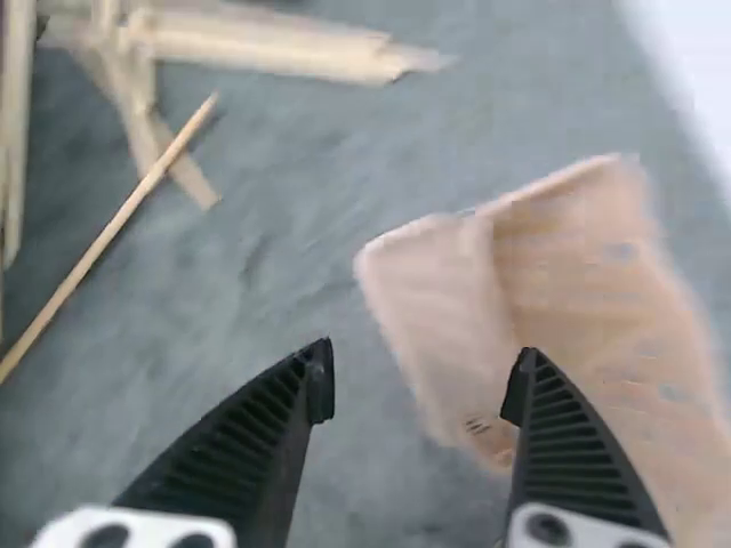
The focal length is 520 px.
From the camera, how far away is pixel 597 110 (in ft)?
1.289

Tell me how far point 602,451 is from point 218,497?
65 mm

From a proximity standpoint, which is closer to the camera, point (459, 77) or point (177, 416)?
point (177, 416)

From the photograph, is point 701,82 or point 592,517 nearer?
point 592,517

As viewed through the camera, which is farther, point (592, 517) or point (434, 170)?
point (434, 170)

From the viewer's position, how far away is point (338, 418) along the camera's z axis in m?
0.320

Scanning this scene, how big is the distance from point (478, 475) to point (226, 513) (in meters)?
0.299

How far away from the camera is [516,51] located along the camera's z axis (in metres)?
0.377

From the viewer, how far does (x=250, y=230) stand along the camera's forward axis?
0.317 m

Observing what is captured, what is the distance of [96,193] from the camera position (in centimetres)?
29.7

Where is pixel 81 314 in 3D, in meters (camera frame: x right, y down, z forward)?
(-0.153, 0.025, 0.285)

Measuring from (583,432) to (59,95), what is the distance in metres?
0.317

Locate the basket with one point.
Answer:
[548, 296]

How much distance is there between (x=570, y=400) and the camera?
0.107m

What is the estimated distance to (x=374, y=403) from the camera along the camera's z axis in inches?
12.87

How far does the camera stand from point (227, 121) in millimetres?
313

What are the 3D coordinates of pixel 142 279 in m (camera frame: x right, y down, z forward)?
(-0.124, 0.006, 0.296)
